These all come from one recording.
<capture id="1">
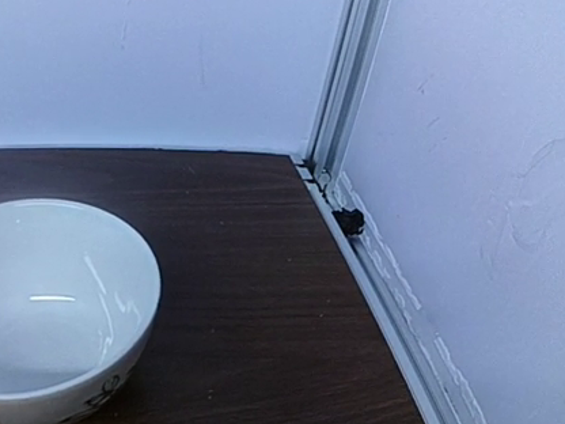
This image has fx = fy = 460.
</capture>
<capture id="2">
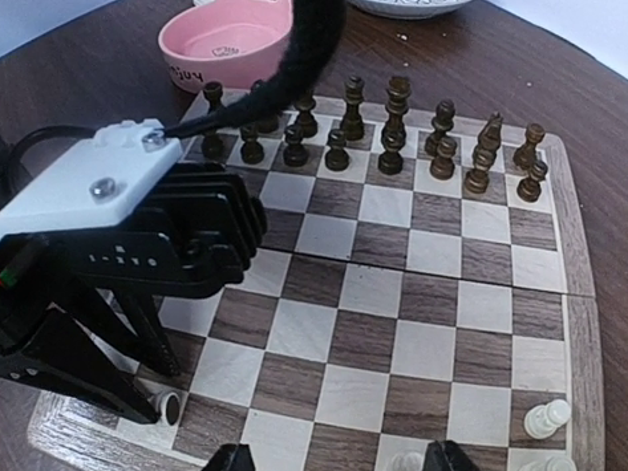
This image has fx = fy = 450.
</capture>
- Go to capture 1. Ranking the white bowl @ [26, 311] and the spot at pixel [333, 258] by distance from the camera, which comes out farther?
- The spot at pixel [333, 258]
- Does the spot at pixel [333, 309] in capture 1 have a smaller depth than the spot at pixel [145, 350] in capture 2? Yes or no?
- No
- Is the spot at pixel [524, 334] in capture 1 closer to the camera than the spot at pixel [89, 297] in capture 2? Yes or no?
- No
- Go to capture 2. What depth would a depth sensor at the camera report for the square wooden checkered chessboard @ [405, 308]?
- 22.6 centimetres
